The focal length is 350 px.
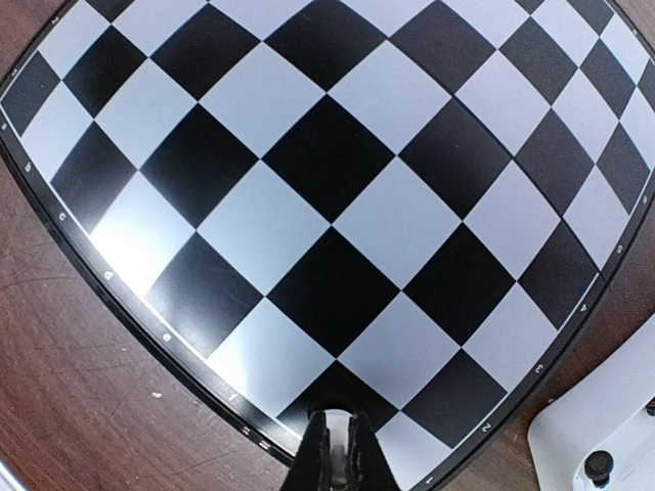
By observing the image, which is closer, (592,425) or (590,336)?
(592,425)

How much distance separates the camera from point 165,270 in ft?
0.355

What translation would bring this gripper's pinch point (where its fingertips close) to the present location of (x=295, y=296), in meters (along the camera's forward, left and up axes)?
(0.019, 0.014, 0.037)

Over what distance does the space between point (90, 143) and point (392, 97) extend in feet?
0.370

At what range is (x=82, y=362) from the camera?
0.405 feet

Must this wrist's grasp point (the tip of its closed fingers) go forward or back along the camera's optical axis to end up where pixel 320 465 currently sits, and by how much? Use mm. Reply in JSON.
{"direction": "back", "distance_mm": 27}

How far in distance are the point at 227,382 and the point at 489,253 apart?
0.102 meters

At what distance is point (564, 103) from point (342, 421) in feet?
0.476

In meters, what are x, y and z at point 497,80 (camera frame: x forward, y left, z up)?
(0.112, -0.063, 0.062)

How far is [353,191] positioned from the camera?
0.363 feet

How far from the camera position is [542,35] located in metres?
0.113

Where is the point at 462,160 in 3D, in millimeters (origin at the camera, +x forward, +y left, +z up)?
(112, -45, 29)

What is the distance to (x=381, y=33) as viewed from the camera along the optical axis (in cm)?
11.0

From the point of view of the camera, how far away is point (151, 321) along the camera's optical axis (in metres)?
0.109

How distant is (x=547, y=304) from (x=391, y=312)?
0.064 metres

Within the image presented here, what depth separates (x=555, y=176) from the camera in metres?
0.114

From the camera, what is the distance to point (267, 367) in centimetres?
11.1

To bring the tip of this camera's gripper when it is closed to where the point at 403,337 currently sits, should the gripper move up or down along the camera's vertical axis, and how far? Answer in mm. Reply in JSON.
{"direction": "up", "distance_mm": 23}

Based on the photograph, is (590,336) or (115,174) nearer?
(115,174)

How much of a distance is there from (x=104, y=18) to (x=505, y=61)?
167 mm

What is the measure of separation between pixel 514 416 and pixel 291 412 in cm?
9.0

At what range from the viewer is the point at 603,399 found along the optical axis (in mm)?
112

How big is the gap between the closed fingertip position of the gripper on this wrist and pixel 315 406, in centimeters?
2.1

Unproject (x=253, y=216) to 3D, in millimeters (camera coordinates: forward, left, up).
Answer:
(109, 25, 9)
